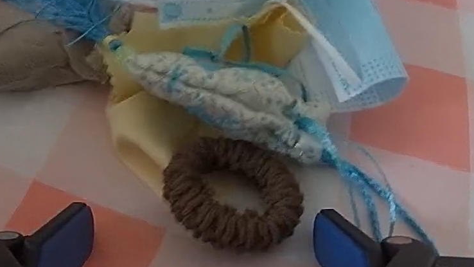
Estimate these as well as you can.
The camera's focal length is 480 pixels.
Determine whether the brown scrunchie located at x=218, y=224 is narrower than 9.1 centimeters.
Yes
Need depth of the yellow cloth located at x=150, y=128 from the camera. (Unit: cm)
The camera is 17.7 centimeters from the yellow cloth located at x=150, y=128.
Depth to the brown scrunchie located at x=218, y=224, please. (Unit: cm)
15.0 centimeters.
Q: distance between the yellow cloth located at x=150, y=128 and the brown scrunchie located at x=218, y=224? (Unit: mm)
My estimate is 47 millimeters.
